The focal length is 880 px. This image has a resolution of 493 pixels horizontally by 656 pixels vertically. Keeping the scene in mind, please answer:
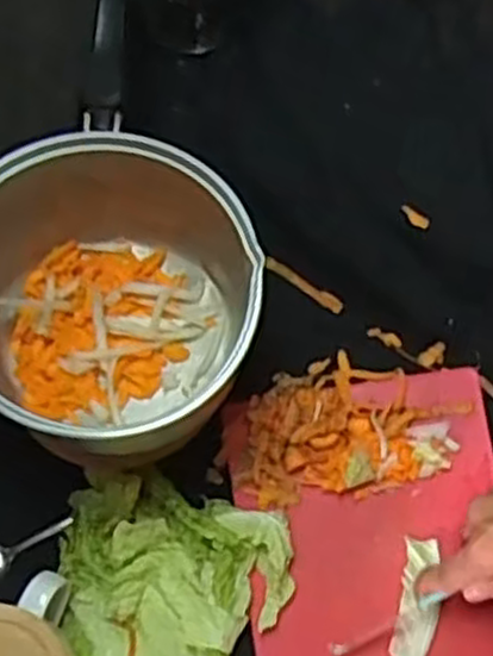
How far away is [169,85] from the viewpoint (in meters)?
0.681

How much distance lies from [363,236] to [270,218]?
72 mm

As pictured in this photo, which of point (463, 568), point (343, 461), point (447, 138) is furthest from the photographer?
point (447, 138)

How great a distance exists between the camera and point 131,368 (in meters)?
0.605

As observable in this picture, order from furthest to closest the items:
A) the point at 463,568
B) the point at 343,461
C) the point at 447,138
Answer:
the point at 447,138 → the point at 343,461 → the point at 463,568

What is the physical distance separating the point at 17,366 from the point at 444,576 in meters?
0.313

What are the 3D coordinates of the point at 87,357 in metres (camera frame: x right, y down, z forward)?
(-0.107, 0.020, 0.598)

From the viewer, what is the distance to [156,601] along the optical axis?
0.567 meters

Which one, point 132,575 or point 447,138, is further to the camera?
point 447,138

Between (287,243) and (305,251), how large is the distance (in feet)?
0.051

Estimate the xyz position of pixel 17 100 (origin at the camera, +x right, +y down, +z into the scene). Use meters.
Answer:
(-0.158, -0.156, 0.618)

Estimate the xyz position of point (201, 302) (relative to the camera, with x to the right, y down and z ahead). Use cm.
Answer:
(-3.1, -1.7, 62.4)

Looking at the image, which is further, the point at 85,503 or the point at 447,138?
the point at 447,138

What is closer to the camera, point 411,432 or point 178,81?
point 411,432

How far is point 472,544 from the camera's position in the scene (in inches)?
20.17

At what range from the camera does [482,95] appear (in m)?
0.672

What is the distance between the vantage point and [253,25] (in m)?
0.698

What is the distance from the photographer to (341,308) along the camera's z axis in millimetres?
683

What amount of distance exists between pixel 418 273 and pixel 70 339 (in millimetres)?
259

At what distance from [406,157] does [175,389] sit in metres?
0.247

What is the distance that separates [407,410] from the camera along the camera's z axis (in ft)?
2.034

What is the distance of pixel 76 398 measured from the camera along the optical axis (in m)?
0.596

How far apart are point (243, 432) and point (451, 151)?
26.2cm
